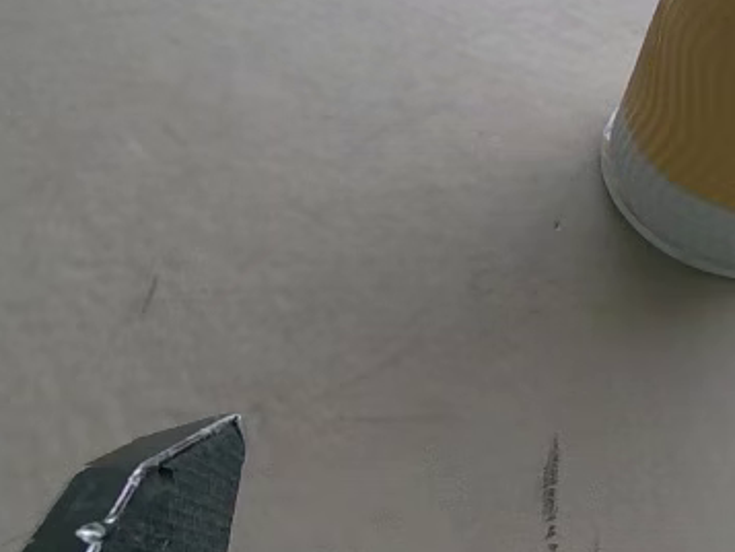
(1) In this image, which is closer: the spot at x=1, y=450 or the spot at x=523, y=87?
Solution: The spot at x=1, y=450.
(2) In this image, which is closer: the spot at x=143, y=312 or the spot at x=655, y=520?
Solution: The spot at x=655, y=520.
(3) Any idea how far the spot at x=143, y=312 is from the spot at x=377, y=141?
Solution: Around 7.6 cm.
